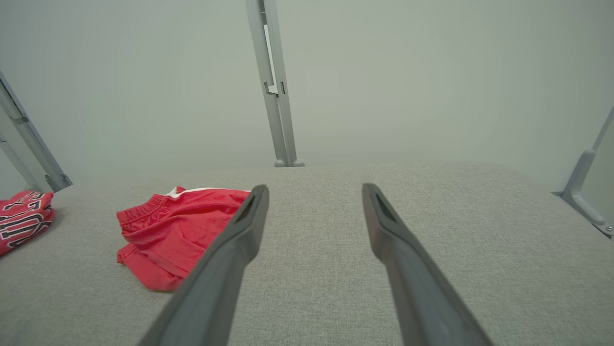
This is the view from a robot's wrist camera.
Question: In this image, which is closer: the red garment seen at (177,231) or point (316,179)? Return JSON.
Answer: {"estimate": "red garment seen at (177,231)"}

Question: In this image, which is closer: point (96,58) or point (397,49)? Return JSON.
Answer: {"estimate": "point (397,49)"}

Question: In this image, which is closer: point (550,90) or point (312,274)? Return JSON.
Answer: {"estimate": "point (312,274)"}

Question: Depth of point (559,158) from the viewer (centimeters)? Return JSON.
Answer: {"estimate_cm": 71.1}

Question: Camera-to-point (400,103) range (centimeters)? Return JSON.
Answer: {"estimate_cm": 69.0}

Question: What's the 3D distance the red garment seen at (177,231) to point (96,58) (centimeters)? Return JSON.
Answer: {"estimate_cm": 83.2}

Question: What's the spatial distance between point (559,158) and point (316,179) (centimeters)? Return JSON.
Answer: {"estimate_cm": 80.8}

